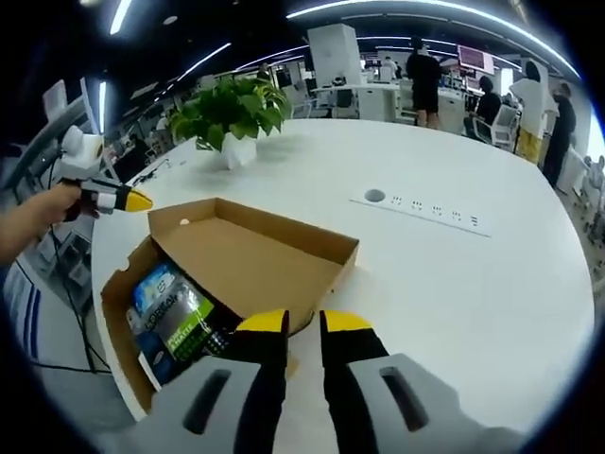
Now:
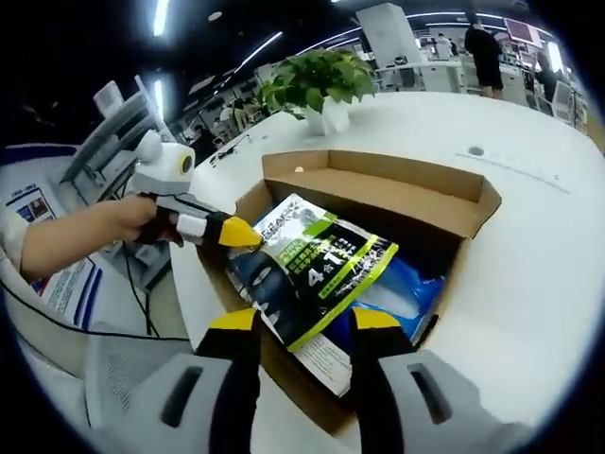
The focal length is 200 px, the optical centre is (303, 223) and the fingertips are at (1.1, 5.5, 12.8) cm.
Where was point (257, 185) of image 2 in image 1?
[144, 242]
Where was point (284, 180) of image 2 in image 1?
[162, 243]
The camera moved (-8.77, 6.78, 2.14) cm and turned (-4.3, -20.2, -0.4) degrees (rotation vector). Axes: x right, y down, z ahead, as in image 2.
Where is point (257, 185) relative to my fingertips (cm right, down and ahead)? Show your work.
In image 1: (144, 242)
Lens distortion: too large to triangulate
Estimated depth: about 30.8 cm
Right of the camera: about -7.3 cm
Down from the camera: about -6.0 cm
From the fingertips = (right, down, depth) - fingertips = (-7.3, -6.0, 30.8) - (1.1, 5.5, 12.8) = (-8.4, -11.5, 18.0) cm
Between the fingers? no
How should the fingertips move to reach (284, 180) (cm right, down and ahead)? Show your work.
In image 1: (162, 243)
Lens distortion: too large to triangulate
Estimated depth: about 28.3 cm
Right of the camera: about -2.8 cm
Down from the camera: about -6.3 cm
From the fingertips = (right, down, depth) - fingertips = (-2.8, -6.3, 28.3) - (1.1, 5.5, 12.8) = (-3.9, -11.8, 15.5) cm
Between the fingers? no
